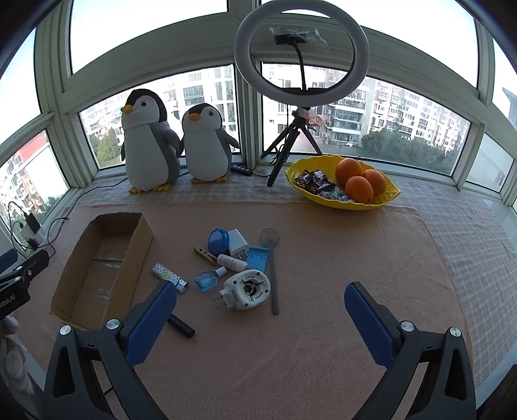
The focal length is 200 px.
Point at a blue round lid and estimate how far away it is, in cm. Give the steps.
Position in the image: (219, 238)
Opposite edges: (218, 228), (218, 255)
Size in the image = 255 - 228 = 27 px
Real size ≈ 5.0 cm
Depth = focal length * real size / size in the image = 200 * 5.0 / 27 = 37.0 cm
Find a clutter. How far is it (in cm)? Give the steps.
Position in the image: (246, 289)
Opposite edges: (222, 300), (268, 280)
Size in the image = sqrt((268 - 222)^2 + (300 - 280)^2) = 50 px
Real size ≈ 7.2 cm
Depth = focal length * real size / size in the image = 200 * 7.2 / 50 = 28.8 cm
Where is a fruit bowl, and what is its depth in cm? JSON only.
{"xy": [325, 162], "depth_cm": 52.4}
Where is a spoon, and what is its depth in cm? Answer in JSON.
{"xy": [270, 238], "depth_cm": 37.6}
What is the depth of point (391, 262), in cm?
33.0
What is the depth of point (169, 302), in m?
0.097
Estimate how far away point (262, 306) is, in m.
0.291
